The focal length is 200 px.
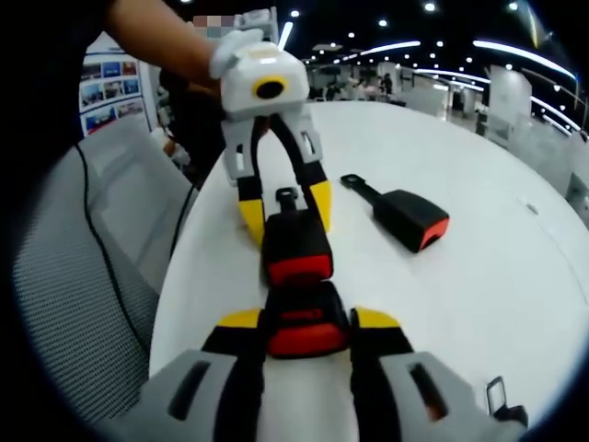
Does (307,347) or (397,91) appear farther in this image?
(397,91)

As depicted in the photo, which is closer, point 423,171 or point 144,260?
point 144,260

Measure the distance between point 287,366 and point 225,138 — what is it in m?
0.194

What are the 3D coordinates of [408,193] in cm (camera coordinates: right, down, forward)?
(11.3, -3.4, 18.1)

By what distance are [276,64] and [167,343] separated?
0.762 feet

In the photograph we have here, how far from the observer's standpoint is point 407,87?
371.2cm

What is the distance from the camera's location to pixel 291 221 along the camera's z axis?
164mm

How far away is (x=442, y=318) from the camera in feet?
0.347

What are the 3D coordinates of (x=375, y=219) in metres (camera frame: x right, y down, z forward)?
(0.080, -0.007, 0.198)

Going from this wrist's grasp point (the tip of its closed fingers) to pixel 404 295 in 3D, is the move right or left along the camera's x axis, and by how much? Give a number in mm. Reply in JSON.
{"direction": "right", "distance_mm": 76}

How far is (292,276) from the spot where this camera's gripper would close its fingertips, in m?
0.029

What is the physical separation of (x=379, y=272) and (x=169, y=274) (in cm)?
20.0

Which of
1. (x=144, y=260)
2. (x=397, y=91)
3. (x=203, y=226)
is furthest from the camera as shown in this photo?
(x=397, y=91)

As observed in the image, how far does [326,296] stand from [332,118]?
71.4 centimetres

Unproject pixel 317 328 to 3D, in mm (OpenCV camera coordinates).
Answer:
(10, 56, 96)

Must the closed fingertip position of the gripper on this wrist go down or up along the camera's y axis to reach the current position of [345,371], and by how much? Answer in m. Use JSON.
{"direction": "down", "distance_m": 0.028}

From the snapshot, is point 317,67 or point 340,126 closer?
point 340,126

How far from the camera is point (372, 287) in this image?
0.138m

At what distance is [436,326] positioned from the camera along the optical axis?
102mm

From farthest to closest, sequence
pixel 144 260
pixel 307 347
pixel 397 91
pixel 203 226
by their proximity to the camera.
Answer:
1. pixel 397 91
2. pixel 203 226
3. pixel 144 260
4. pixel 307 347

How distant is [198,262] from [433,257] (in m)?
0.228

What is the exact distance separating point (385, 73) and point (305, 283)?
6037 mm

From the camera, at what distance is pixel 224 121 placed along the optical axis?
0.159m

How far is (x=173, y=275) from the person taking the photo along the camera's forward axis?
0.162 m

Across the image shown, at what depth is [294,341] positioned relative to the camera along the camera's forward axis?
94 millimetres

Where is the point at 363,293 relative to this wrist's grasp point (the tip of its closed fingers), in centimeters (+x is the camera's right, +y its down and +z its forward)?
(4.3, -1.1, 1.0)

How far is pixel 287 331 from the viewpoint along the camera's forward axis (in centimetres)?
9.6
